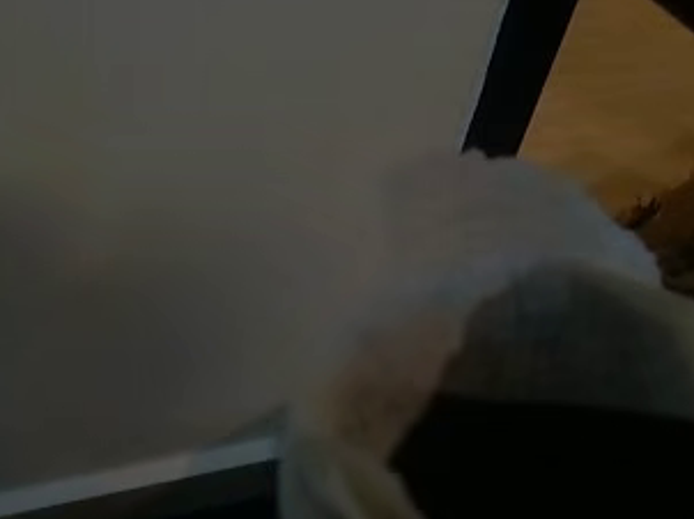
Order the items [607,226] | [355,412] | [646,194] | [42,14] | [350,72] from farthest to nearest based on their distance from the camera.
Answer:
[646,194] > [350,72] > [42,14] > [607,226] > [355,412]

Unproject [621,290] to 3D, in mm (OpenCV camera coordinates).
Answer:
(25, 3, 85)

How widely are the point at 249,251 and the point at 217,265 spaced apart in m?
0.018

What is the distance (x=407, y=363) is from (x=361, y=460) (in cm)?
1.1

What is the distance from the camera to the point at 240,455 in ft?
2.220

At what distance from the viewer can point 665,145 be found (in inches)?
39.89

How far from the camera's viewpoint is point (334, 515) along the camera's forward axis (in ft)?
0.241

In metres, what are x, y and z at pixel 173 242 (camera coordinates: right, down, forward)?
(-0.081, -0.009, 0.452)

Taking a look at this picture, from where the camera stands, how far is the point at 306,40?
367mm

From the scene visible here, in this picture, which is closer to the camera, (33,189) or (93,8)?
(93,8)

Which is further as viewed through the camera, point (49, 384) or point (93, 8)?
point (49, 384)

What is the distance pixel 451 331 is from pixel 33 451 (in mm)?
558

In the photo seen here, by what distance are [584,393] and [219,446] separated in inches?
23.83

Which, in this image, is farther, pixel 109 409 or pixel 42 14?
pixel 109 409

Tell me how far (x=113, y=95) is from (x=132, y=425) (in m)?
0.298

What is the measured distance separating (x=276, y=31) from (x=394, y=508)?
30.4cm

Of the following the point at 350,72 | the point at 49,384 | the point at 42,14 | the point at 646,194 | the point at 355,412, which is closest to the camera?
the point at 355,412

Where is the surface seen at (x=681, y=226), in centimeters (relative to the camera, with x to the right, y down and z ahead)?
(31.6, -3.1, 86.3)

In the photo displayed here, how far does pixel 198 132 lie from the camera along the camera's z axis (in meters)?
0.394

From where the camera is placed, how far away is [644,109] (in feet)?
3.416

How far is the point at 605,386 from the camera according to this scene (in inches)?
3.38

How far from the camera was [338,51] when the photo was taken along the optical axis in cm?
37.7

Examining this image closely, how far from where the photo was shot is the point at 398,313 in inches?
3.28
